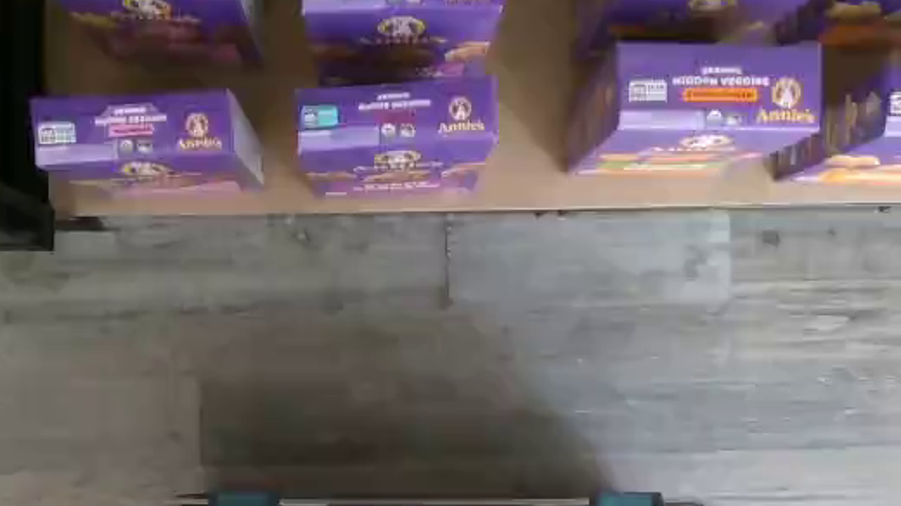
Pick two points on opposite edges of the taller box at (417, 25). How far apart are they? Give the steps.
Real span ~ 13.6 cm
Edges: (307, 28), (496, 23)
Span in pixels = sqrt((496 - 307)**2 + (28 - 23)**2) = 189 px
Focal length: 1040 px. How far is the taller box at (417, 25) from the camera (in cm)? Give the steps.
Distance = focal length * real span / span in pixels = 1040 * 13.6 / 189 = 74.8 cm
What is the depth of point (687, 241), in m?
0.982
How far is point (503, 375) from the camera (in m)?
0.989
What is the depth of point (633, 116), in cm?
71.4
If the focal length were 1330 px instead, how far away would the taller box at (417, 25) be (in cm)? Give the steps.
Distance = focal length * real span / span in pixels = 1330 * 13.6 / 189 = 95.7 cm
